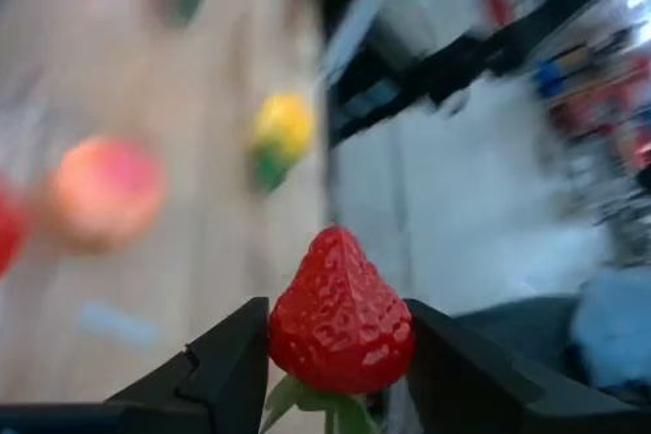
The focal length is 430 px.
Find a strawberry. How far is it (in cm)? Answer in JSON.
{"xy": [340, 330], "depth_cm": 8.2}
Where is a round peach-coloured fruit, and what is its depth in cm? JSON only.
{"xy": [110, 178], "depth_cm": 20.5}
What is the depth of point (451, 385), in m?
0.076
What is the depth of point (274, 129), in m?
0.327
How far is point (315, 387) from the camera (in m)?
0.085
